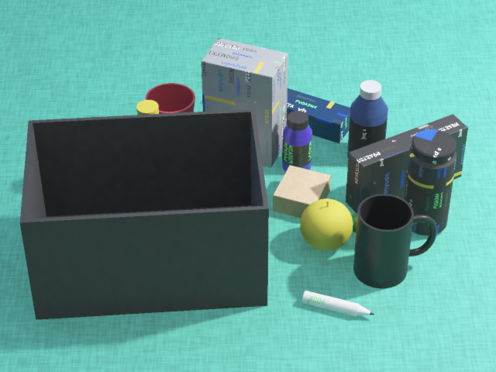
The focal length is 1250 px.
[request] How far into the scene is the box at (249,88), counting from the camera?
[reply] 1.76 meters
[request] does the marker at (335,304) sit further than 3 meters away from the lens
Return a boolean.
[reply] False
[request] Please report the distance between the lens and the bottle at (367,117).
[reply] 1.78 meters
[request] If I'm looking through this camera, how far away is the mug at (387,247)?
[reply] 1.60 meters
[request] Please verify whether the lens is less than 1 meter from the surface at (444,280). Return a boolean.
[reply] False
